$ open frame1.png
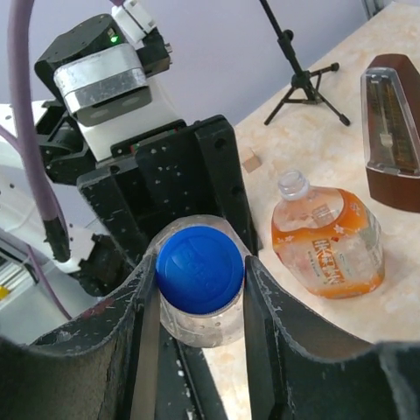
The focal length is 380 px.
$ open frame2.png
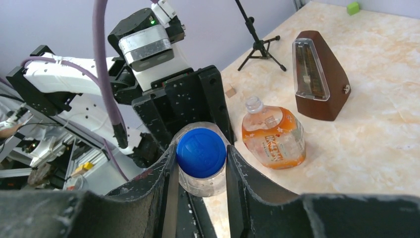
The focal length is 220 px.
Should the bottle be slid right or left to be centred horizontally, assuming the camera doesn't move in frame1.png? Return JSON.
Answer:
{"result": "left"}
